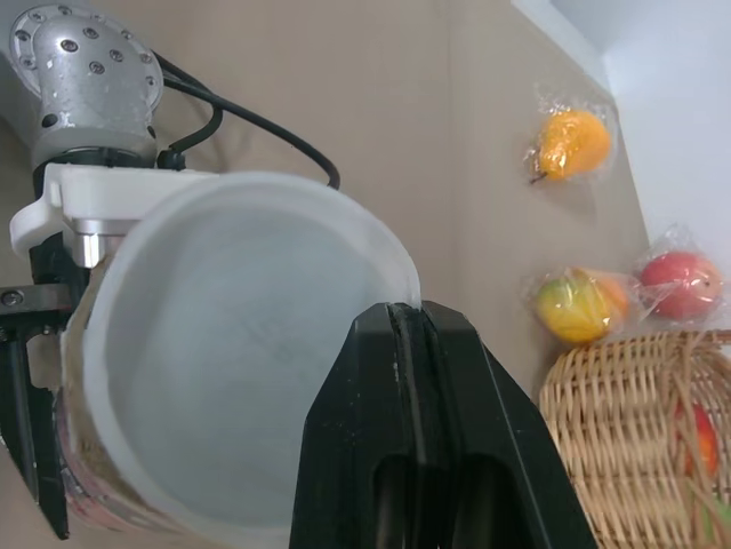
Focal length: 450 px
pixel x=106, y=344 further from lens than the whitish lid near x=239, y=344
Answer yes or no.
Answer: No
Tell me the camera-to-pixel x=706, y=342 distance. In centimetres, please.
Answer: Somewhere near 35.6 centimeters.
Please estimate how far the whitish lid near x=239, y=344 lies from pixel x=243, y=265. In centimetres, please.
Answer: ~1.8 centimeters
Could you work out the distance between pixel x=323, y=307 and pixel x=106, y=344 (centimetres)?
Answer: The distance is about 4.7 centimeters.
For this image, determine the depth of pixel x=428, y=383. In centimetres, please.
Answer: 6.9 centimeters, roughly.
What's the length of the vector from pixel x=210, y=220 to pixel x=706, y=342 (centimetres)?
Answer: Around 40.6 centimeters.
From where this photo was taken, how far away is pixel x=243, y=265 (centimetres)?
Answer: Roughly 10.3 centimeters.
